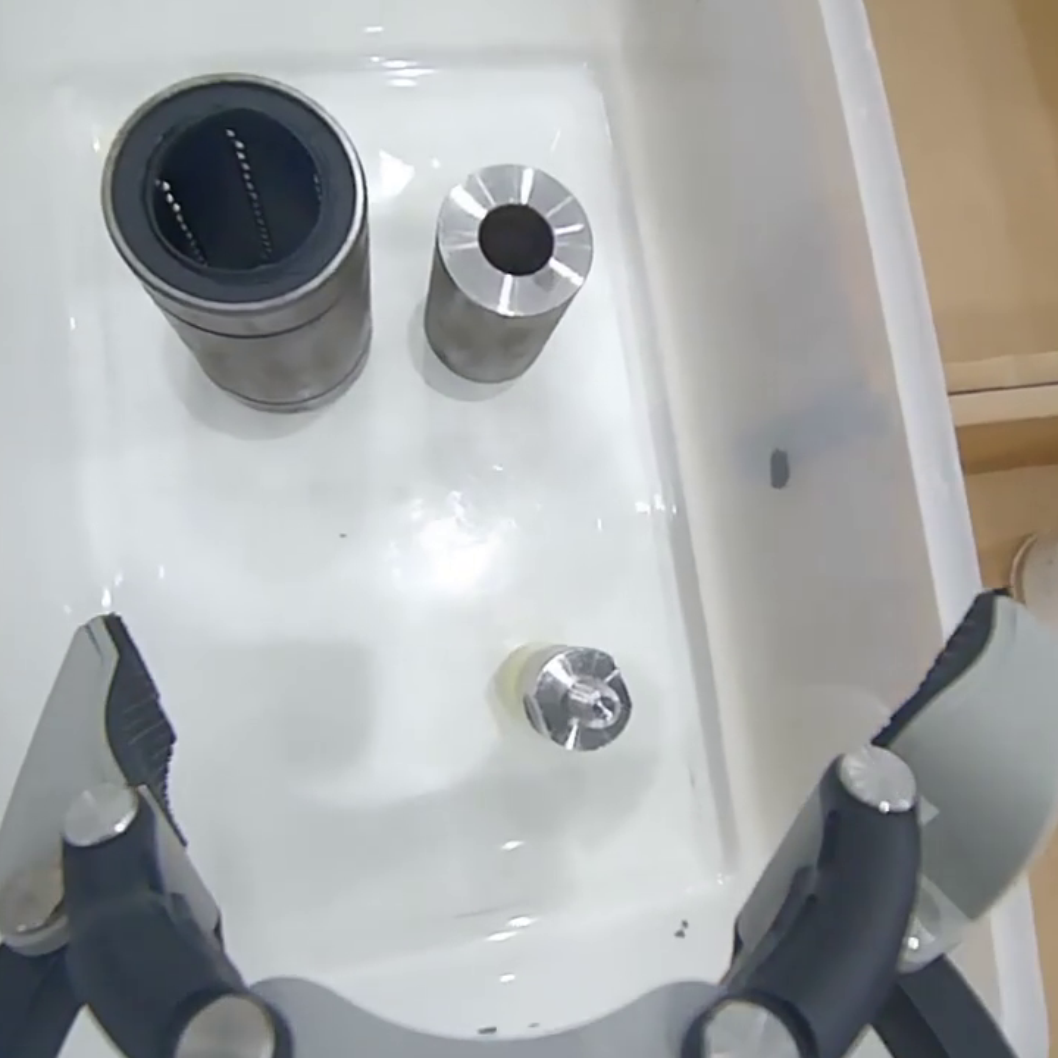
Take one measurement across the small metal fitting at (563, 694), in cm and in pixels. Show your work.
True span: about 2.4 cm
Edge pixels: (558, 746), (568, 646)
Span in the image = sqrt((568 - 558)^2 + (746 - 646)^2) = 100 px
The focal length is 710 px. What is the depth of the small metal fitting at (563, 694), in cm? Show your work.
Depth = focal length * true span / span in the image = 710 * 2.4 / 100 = 17.0 cm
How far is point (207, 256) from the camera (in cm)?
17.4
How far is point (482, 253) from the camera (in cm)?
16.5
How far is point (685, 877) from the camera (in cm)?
21.8
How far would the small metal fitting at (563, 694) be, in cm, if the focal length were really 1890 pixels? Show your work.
Depth = focal length * true span / span in the image = 1890 * 2.4 / 100 = 45.4 cm
